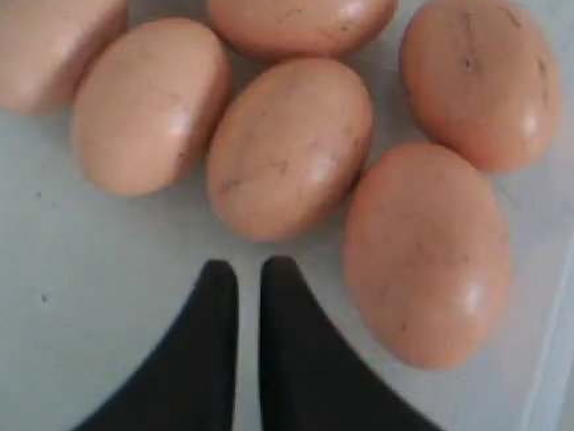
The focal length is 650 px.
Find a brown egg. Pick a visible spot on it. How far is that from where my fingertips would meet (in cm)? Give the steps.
Where the fingertips would meet: pixel (248, 305), depth ≈ 12.0 cm
Brown egg: pixel (480, 65), depth ≈ 17.5 cm
Ahead = object depth − fingertip depth = 17.5 − 12.0 = 5.5 cm
Right of the fingertips ≈ 6.1 cm
Down from the fingertips ≈ -4.9 cm
Straight-line distance = √(ahead² + right² + down²) = √(5.5² + 6.1² + (-4.9)²) = 9.6 cm
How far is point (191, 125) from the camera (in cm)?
18.1
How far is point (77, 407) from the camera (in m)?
0.20
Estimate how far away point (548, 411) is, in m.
0.18
